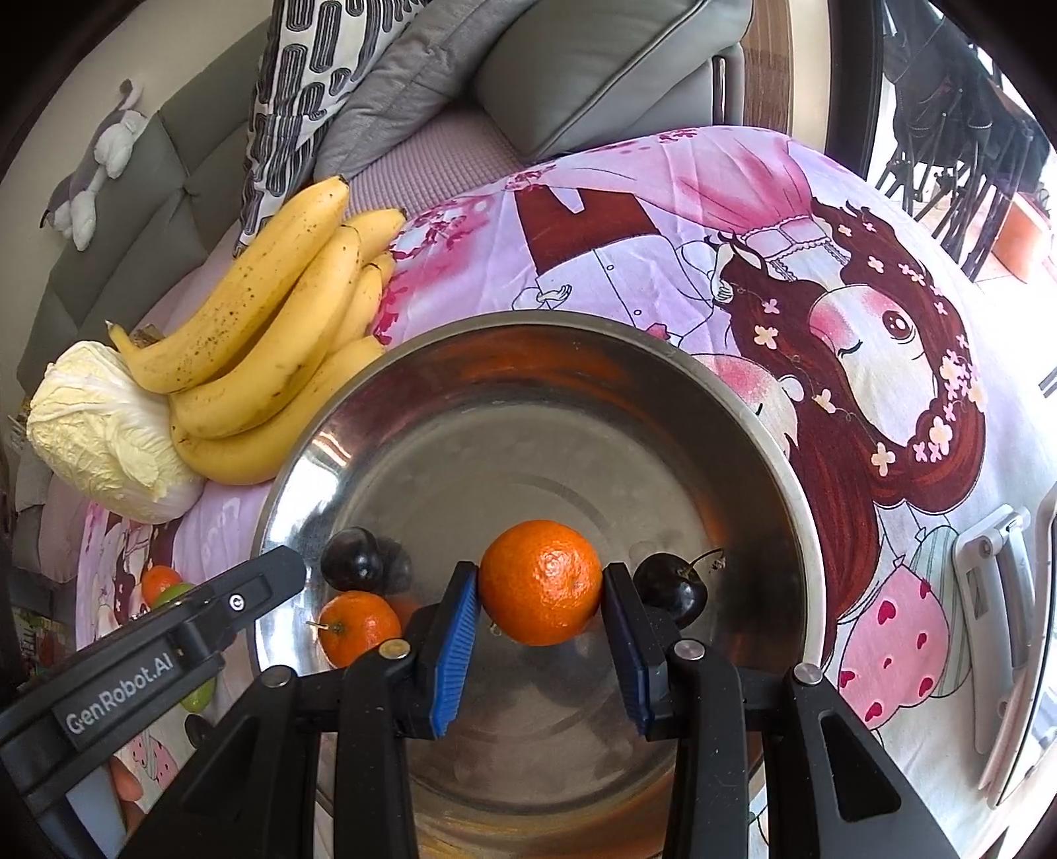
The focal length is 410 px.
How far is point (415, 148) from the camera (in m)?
0.350
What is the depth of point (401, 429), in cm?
19.1
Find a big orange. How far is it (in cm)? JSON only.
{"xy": [541, 573], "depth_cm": 10.6}
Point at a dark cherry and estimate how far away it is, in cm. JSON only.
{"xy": [669, 583], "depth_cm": 12.1}
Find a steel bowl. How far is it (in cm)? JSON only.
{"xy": [497, 421], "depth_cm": 18.4}
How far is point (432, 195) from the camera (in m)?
0.313
